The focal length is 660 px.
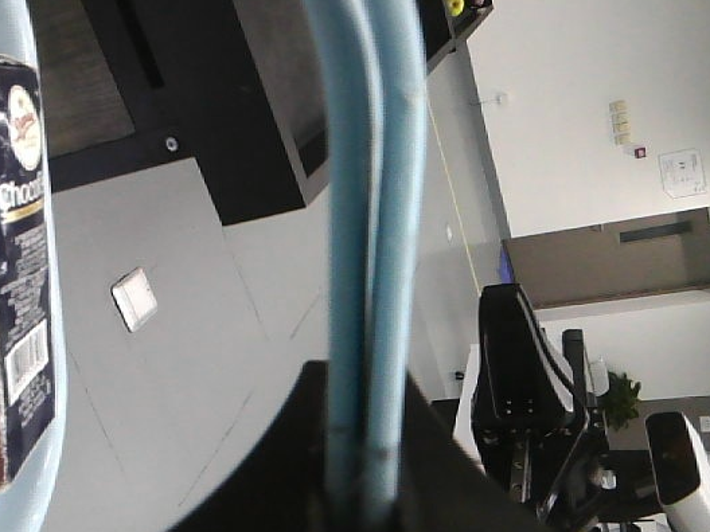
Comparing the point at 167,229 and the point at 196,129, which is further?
the point at 167,229

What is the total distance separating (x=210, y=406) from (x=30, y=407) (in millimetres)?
1626

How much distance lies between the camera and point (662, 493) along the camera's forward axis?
1.159 ft

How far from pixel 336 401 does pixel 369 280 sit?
0.018 meters

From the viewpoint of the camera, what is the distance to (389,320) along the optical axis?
3.29 inches

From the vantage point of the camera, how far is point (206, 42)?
609 millimetres

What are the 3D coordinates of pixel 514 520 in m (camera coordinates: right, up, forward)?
(0.017, -0.027, 0.071)

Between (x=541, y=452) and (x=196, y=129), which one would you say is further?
(x=196, y=129)

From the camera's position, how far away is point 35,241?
0.199 m

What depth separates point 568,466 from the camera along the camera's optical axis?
0.359 metres

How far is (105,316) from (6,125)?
1376mm

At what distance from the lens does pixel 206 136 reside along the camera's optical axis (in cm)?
64.9

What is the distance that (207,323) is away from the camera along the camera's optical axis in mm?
1831

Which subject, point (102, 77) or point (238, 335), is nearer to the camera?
point (102, 77)

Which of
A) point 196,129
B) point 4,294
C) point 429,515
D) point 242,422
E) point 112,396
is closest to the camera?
point 429,515

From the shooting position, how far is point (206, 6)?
1.957 ft

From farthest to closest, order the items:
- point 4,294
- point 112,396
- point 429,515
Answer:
point 112,396
point 4,294
point 429,515

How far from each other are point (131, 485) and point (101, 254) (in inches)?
19.95

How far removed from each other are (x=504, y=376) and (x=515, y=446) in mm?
37

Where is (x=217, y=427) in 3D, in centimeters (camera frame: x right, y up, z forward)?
(-36.5, -42.9, 178.5)

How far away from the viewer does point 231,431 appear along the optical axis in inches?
72.58

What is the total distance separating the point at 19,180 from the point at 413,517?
0.164 metres

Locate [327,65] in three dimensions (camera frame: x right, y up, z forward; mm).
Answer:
(-3, 24, 77)
